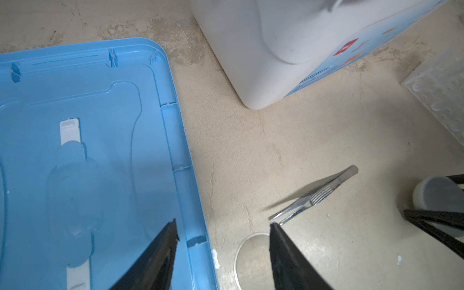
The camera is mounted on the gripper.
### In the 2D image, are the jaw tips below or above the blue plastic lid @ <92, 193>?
below

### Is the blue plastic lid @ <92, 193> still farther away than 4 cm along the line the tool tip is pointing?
yep

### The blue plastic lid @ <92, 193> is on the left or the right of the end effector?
left

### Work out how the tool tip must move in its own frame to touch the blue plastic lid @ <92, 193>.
13.3 cm to the left, 3.5 cm down and 6.7 cm forward

